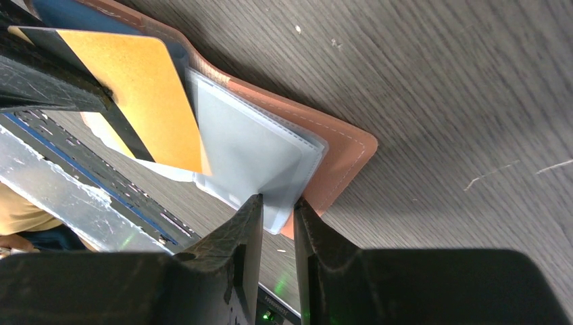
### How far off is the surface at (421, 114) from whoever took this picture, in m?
Close to 0.090 metres.

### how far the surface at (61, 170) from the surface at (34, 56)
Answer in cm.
I get 28.0 centimetres.

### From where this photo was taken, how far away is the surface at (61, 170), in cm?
Around 32.4 centimetres.

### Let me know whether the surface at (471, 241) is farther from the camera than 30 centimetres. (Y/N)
N.

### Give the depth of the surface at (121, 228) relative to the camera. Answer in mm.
Its depth is about 400 millimetres.

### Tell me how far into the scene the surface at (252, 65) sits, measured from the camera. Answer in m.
It's roughly 0.105 metres from the lens.

